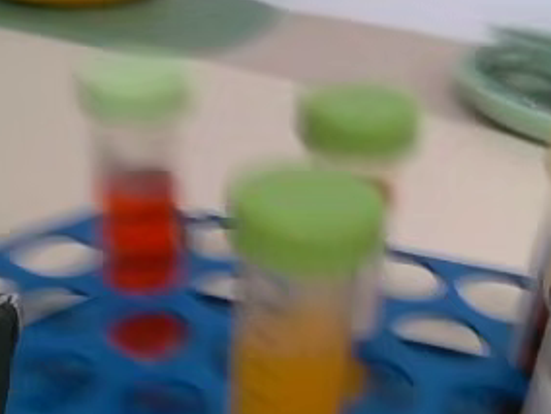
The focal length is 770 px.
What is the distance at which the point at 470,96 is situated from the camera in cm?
53.3

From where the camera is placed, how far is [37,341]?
0.219 meters

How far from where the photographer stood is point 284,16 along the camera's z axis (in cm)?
75.1

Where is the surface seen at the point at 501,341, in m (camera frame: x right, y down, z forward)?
(0.069, 0.041, 0.236)

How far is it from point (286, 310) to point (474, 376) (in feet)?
0.281

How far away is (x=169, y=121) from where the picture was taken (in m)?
0.233

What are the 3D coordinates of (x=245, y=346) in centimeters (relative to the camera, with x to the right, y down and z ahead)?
(-0.7, 3.1, 16.8)

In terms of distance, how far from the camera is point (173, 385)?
210 millimetres

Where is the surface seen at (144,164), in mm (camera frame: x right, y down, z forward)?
(-40, -13, 233)

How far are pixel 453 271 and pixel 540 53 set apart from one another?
29.1 cm

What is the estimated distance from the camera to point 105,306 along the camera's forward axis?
0.240 m

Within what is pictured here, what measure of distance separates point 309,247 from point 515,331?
0.110 m

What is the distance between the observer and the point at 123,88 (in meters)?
0.217

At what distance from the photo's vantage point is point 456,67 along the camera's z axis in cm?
62.6

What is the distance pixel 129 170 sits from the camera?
0.758 ft

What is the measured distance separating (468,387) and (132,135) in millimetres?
122
